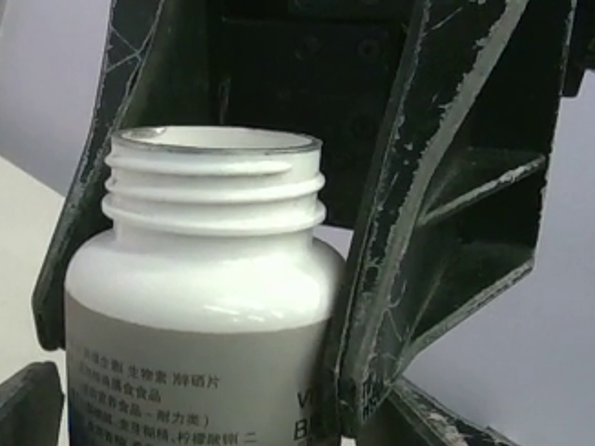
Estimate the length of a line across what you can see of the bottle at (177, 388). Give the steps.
Real size ≈ 4.1 cm
Edges: (68, 386), (314, 391)
Size in the image = √((314 − 68)² + (391 − 386)²) = 246 px
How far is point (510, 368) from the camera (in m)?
0.699
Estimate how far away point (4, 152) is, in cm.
90.0
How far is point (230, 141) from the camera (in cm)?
12.9
